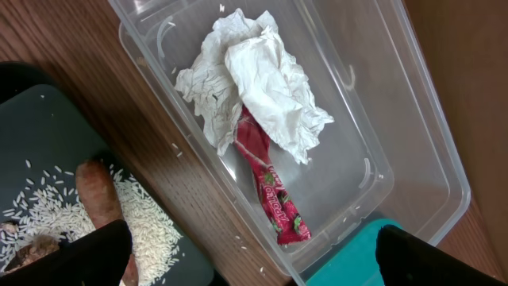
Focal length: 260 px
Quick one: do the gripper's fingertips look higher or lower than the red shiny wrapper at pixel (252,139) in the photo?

In the photo, the gripper's fingertips appear lower than the red shiny wrapper at pixel (252,139).

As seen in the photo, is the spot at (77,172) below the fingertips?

No.

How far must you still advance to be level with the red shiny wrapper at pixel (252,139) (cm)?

It's 15.0 centimeters.

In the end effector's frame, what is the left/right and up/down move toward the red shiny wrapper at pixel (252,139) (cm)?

The gripper should go 0.3 centimeters left and 3.1 centimeters down.

